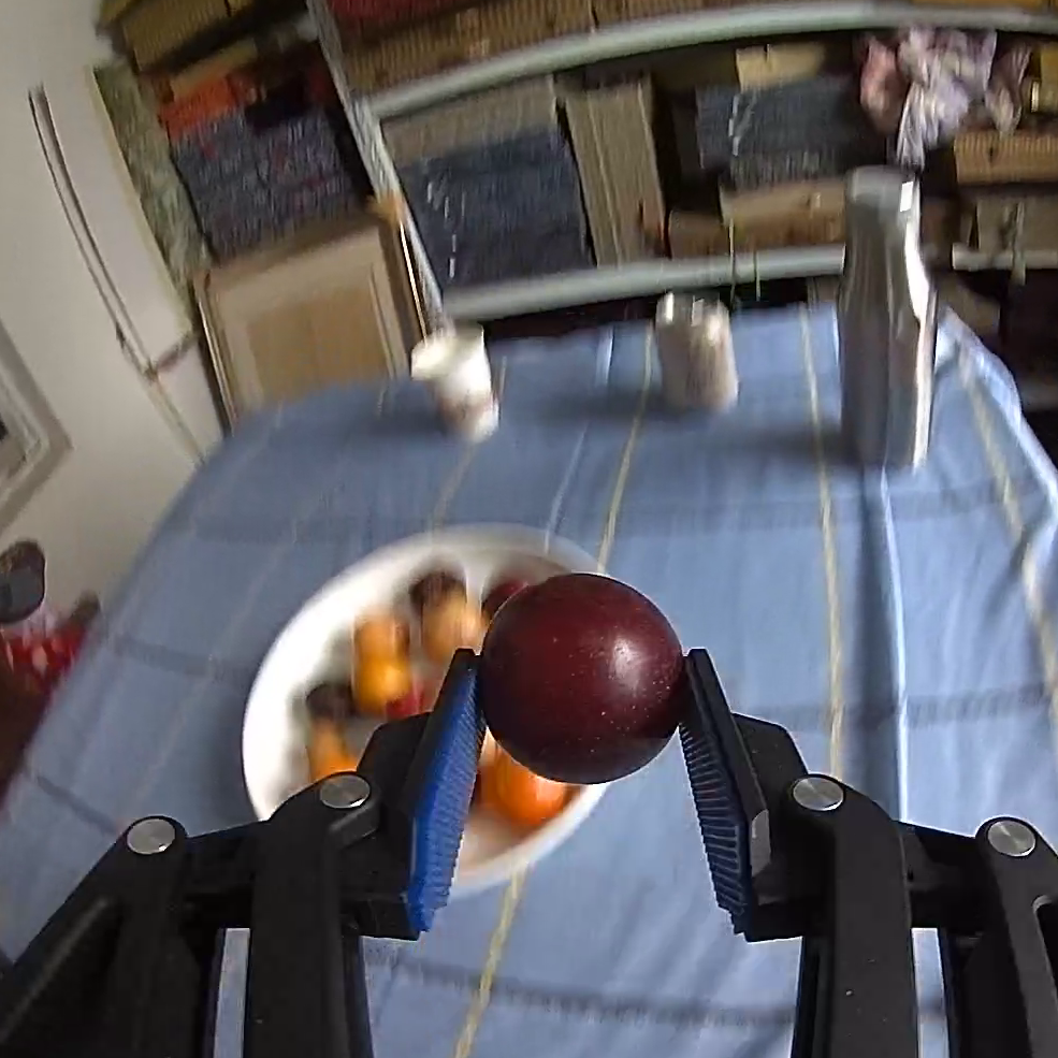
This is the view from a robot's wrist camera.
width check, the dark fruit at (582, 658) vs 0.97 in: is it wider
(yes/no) yes
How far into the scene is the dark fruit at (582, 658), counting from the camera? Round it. 4 in
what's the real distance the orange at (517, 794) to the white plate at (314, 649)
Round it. 8 in
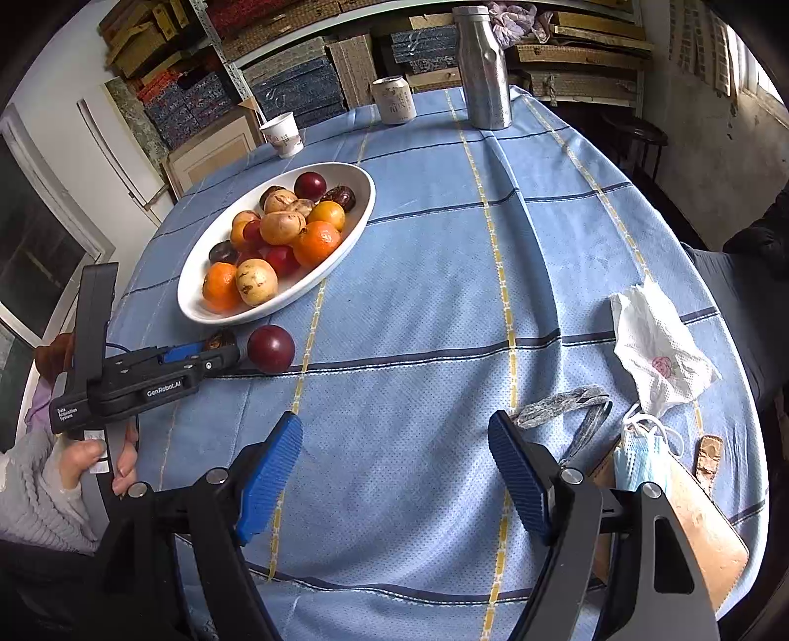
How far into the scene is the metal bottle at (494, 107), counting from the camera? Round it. 13 in
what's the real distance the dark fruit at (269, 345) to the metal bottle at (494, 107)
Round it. 17 in
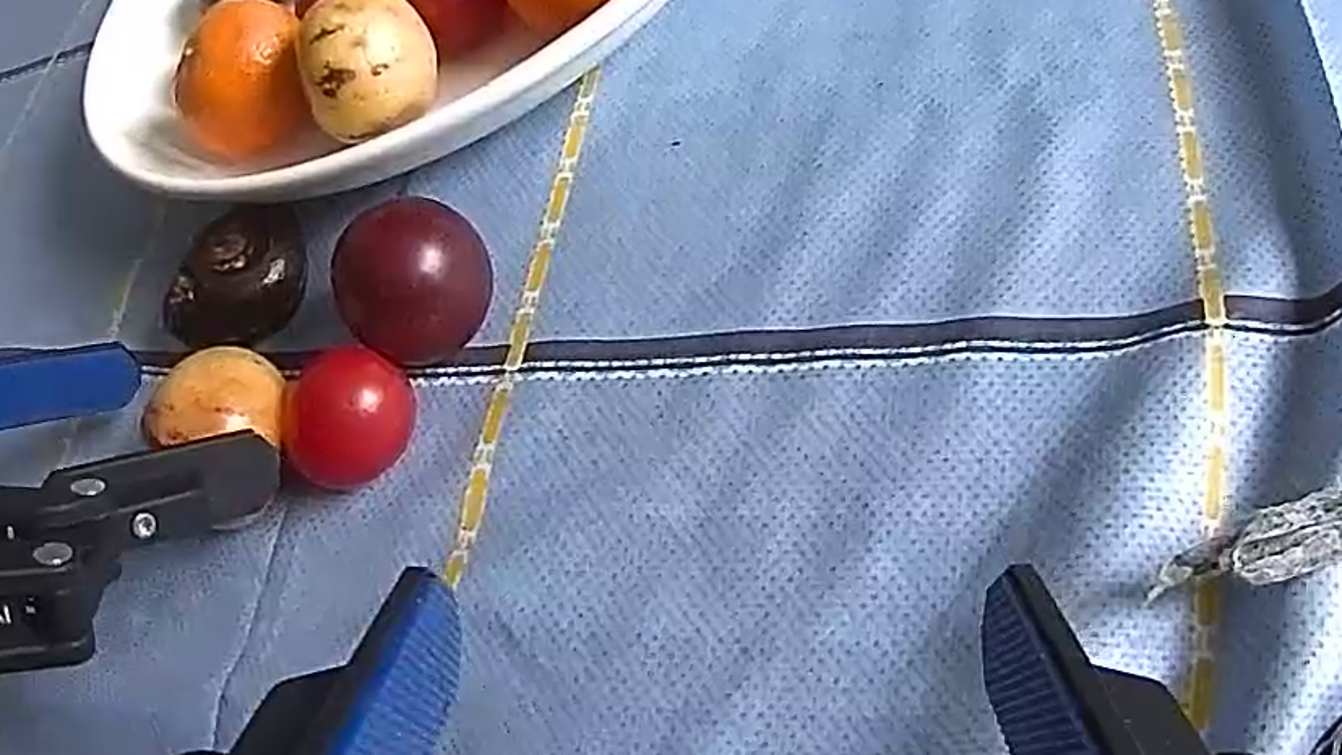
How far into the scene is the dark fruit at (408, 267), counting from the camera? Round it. 9 in
